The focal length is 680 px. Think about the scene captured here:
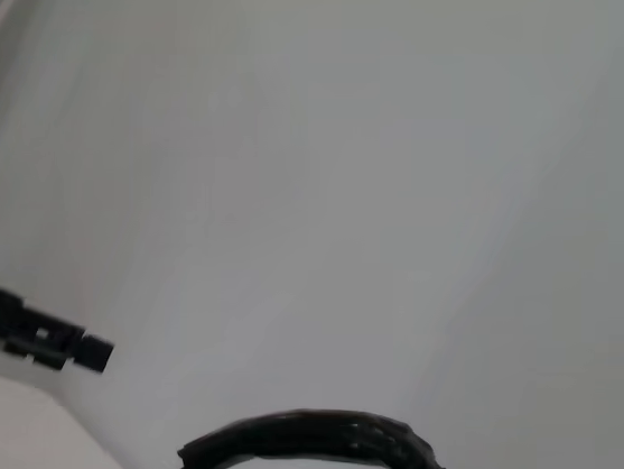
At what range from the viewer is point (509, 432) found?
48.9 cm

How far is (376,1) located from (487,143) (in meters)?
0.229

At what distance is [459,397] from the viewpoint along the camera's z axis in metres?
0.523

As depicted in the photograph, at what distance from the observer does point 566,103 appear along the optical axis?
566 millimetres

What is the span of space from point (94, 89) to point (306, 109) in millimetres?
394

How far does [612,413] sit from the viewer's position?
452mm

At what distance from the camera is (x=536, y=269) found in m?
0.526

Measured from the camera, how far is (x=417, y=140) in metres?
0.639

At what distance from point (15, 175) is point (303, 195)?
1.784ft

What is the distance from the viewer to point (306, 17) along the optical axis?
782 millimetres

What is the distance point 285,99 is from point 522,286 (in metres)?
0.358

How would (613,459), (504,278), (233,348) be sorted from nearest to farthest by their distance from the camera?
(613,459) → (504,278) → (233,348)

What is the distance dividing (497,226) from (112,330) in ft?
1.533

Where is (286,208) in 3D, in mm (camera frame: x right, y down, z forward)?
(-27, -27, 705)

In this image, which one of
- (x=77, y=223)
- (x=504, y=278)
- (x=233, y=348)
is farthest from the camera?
(x=77, y=223)

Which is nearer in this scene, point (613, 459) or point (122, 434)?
point (613, 459)

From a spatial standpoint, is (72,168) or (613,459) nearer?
(613,459)

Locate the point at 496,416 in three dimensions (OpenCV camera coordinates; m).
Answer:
(0.137, 0.135, 0.499)

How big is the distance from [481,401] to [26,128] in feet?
2.719

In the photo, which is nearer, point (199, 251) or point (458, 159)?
point (458, 159)

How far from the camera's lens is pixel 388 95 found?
67.9cm

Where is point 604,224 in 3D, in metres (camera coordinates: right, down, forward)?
(0.219, -0.007, 0.508)

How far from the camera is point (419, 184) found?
0.620 metres
